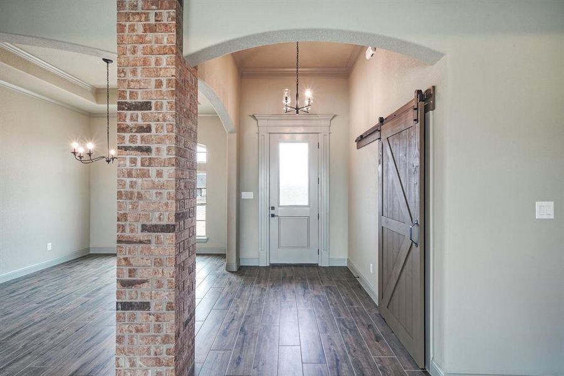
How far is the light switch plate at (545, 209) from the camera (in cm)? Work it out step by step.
Endpoints: (535, 210), (554, 210)
True size ≈ 13.2 cm
Apparent size = 554 − 535 = 19 px
Focal length ≈ 290 px
Depth = focal length × true size / apparent size = 290 × 13.2 / 19 = 201.5 cm
